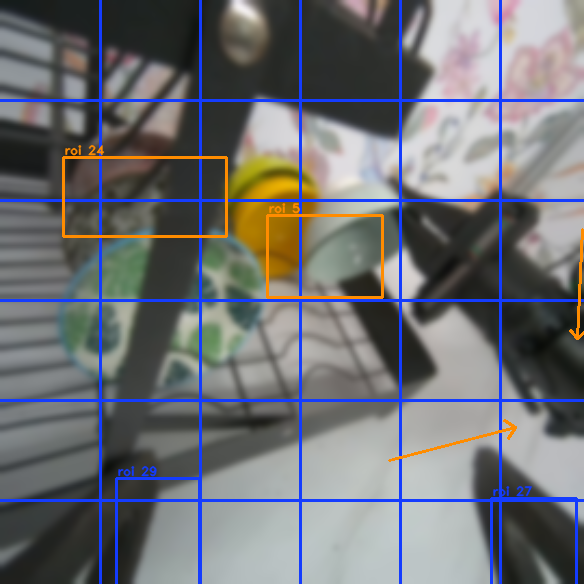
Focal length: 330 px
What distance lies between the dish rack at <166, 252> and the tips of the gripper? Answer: 0.070 metres
